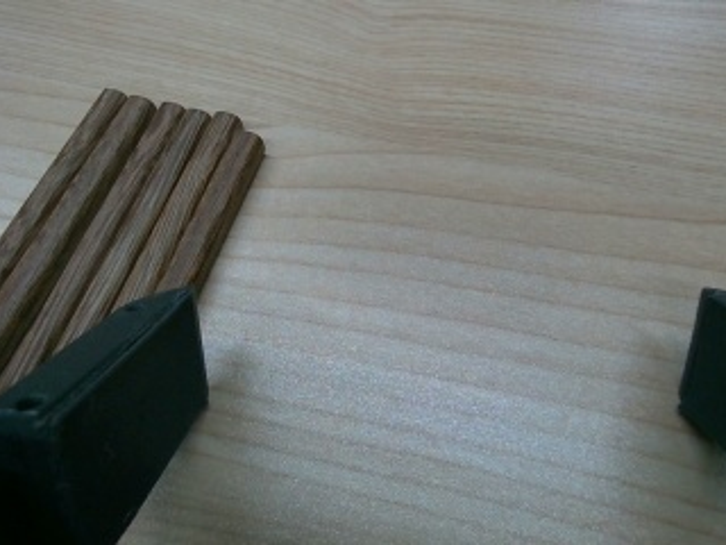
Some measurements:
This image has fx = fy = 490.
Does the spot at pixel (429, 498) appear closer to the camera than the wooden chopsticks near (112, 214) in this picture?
yes
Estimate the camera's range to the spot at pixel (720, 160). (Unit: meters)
0.116
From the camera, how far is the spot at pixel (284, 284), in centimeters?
10.8
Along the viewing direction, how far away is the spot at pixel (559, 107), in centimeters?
12.6
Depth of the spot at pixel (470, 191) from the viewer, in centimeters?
11.6
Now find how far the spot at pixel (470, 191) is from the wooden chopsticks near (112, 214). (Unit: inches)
3.2
